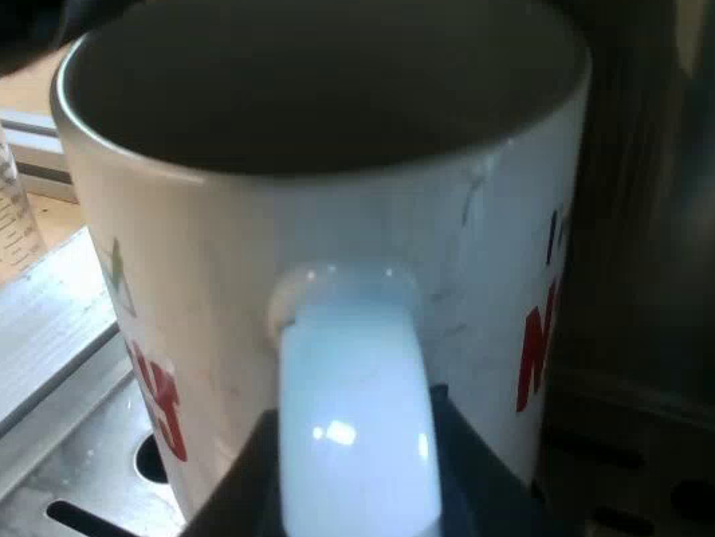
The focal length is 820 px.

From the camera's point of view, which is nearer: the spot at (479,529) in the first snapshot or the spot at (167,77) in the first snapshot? the spot at (479,529) in the first snapshot
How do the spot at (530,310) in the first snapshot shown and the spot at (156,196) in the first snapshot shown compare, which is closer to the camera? the spot at (156,196) in the first snapshot shown
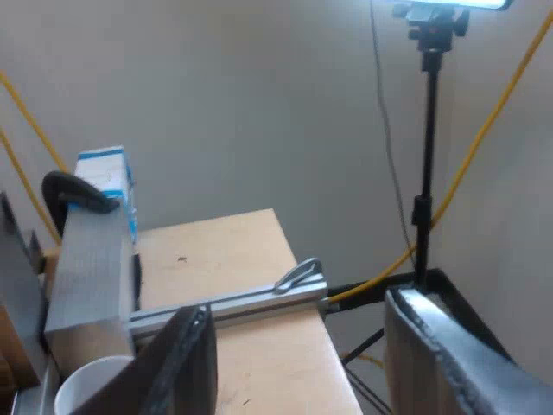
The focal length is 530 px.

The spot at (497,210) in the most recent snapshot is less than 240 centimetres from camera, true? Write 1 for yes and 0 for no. 1
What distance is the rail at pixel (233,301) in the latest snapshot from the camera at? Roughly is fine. 64 centimetres
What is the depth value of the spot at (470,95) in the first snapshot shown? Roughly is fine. 15 centimetres
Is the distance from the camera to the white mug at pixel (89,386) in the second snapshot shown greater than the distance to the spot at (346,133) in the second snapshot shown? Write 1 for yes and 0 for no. 0
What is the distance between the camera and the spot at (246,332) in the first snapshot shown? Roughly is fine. 11 centimetres
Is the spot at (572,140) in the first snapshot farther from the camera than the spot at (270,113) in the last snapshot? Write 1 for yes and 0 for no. 0
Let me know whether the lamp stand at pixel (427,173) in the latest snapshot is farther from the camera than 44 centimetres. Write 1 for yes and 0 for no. 1
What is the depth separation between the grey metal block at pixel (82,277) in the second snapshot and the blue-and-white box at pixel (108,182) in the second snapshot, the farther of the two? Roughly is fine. 22 centimetres
